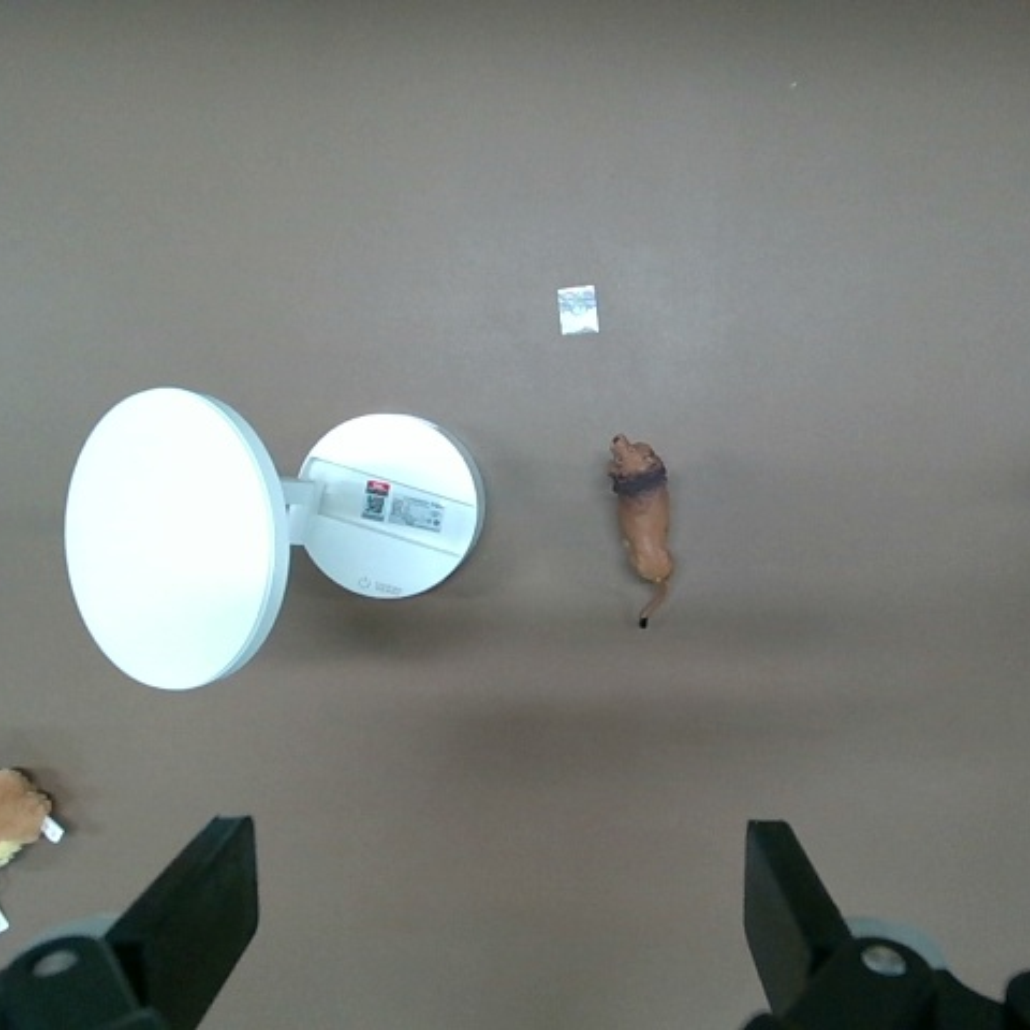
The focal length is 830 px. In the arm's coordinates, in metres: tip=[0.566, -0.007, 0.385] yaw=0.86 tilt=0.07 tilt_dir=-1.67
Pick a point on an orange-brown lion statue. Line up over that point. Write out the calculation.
Orange-brown lion statue: at (642, 526)
Spot straight below the gripper: (573, 543)
Gap right in the picture ~ 0.043 m
Gap up in the picture ~ 0.017 m
Picture right, in the arm's axes = (cos(yaw), sin(yaw)) = (cos(0.86), sin(0.86)) = (0.652, 0.758)
Picture up, in the arm's axes = (-sin(yaw), cos(yaw)) = (-0.758, 0.652)
Move = gap right * picture right + gap up * picture up = 0.043 * (0.652, 0.758) + 0.017 * (-0.758, 0.652) = (0.015, 0.044) m
Goal = tip + move = (0.566, -0.007) + (0.015, 0.044) = (0.581, 0.037) m
Distance to move = sqrt(0.015**2 + 0.044**2) = 0.046 m
Lined up to begin with (within 0.02 m)? 0.046 >= 0.02, so no
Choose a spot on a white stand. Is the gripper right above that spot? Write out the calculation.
White stand: at (389, 507)
Spot straight below the gripper: (573, 543)
Gap right in the picture ~ -0.116 m
Gap up in the picture ~ 0.028 m
Picture right, in the arm's axes = (cos(yaw), sin(yaw)) = (cos(0.86), sin(0.86)) = (0.652, 0.758)
Picture up, in the arm's axes = (-sin(yaw), cos(yaw)) = (-0.758, 0.652)
Move = gap right * picture right + gap up * picture up = -0.116 * (0.652, 0.758) + 0.028 * (-0.758, 0.652) = (-0.097, -0.070) m
Goal = tip + move = (0.566, -0.007) + (-0.097, -0.070) = (0.469, -0.077) m
Distance to move = sqrt((-0.097)**2 + (-0.070)**2) = 0.120 m
Lined up (within 0.02 m)? 0.120 >= 0.02, so no
